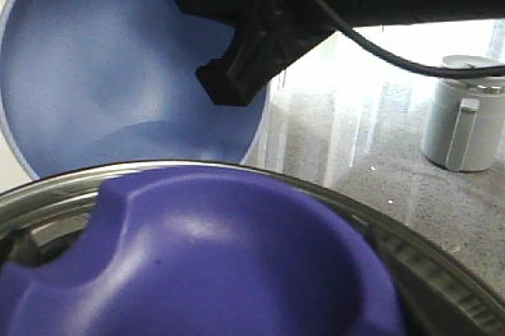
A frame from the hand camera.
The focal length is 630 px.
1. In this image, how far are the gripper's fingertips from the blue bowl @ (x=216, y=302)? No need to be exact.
28 mm.
